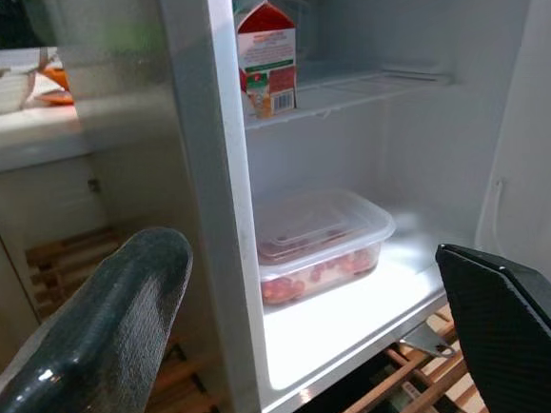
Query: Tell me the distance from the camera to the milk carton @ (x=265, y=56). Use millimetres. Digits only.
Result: 320
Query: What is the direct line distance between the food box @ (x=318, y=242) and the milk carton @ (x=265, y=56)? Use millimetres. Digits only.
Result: 187
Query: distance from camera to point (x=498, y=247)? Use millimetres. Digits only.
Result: 340
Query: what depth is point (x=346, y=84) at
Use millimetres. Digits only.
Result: 477
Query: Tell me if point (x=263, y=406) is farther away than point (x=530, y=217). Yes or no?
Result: no
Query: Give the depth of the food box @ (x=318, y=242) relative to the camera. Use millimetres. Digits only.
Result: 400
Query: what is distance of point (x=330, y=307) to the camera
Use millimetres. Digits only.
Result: 398
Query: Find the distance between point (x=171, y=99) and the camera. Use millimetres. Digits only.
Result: 185
